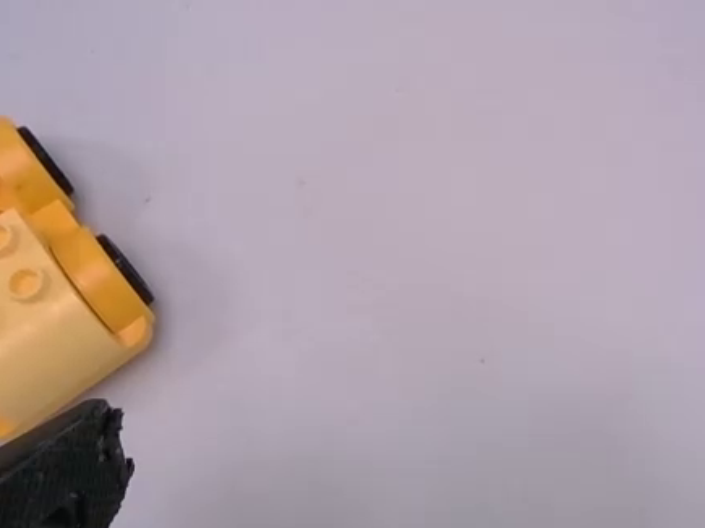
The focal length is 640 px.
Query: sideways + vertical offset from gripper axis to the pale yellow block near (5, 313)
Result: left by 11.1 cm, down by 2.6 cm
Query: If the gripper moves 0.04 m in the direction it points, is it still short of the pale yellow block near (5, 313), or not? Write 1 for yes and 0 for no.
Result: 1
